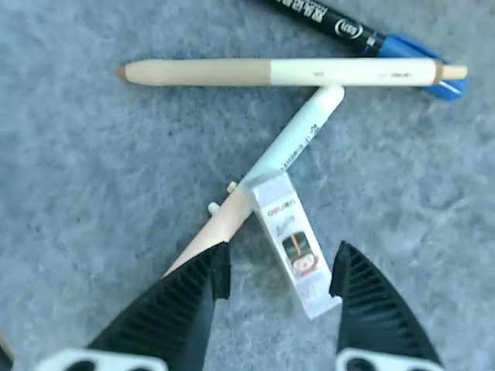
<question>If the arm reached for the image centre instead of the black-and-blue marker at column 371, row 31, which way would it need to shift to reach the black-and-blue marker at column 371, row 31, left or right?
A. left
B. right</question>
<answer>B</answer>
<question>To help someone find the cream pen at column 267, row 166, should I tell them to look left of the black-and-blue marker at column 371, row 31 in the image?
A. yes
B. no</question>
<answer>A</answer>
